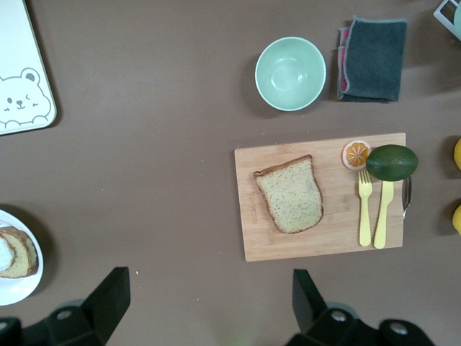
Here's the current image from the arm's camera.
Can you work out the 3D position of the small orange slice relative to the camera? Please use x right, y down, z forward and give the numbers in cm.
(23.6, -4.3, 52.8)
